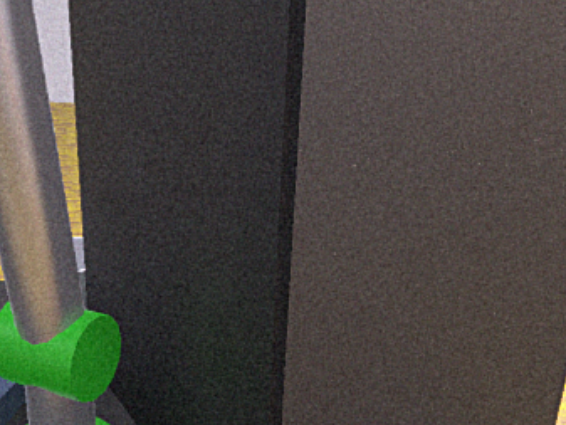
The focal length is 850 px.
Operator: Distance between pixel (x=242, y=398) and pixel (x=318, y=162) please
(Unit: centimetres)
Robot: 15.6 centimeters
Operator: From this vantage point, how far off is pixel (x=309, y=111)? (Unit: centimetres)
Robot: 40.1 centimeters
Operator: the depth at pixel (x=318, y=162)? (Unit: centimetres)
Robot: 41.2 centimeters
